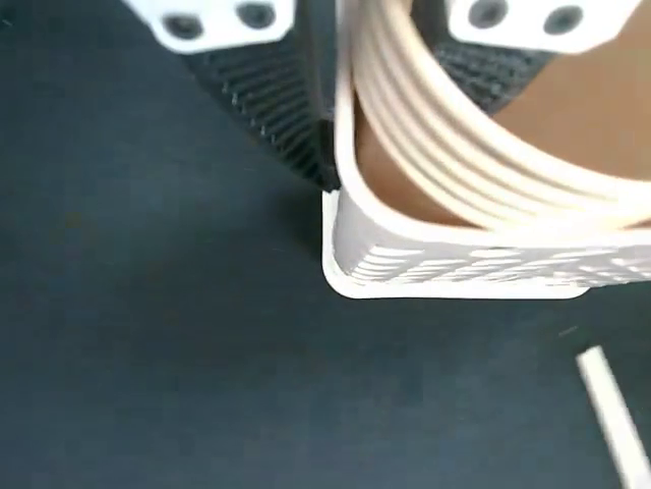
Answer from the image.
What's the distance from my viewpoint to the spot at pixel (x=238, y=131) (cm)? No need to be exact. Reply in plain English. Close to 25 cm.
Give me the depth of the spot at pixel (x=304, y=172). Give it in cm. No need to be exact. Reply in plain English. Maybe 12 cm.
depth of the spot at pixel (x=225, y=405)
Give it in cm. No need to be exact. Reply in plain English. The spot at pixel (x=225, y=405) sits about 22 cm away.
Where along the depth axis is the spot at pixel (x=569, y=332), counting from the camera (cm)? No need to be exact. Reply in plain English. Maybe 23 cm.
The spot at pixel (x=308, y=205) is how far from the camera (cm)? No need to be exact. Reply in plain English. I'd estimate 24 cm.
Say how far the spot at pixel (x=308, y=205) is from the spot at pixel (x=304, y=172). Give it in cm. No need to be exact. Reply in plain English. Around 12 cm.
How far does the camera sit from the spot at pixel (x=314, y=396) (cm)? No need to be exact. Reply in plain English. 22 cm from the camera.
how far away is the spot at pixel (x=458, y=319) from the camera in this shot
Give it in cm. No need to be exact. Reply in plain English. Looks like 23 cm.
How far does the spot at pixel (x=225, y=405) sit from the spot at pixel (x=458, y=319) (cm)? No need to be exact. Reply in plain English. Around 12 cm.
